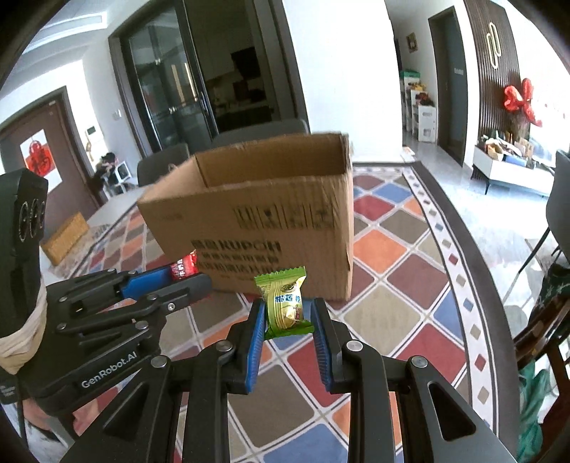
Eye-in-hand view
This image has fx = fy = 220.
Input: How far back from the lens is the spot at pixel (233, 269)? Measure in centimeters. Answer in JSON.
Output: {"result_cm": 23.7}
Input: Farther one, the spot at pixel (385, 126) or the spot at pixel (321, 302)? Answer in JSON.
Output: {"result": "spot at pixel (385, 126)"}
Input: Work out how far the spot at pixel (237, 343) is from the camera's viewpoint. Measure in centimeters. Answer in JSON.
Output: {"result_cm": 8.1}
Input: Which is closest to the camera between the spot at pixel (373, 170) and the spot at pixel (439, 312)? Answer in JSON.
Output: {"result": "spot at pixel (439, 312)"}
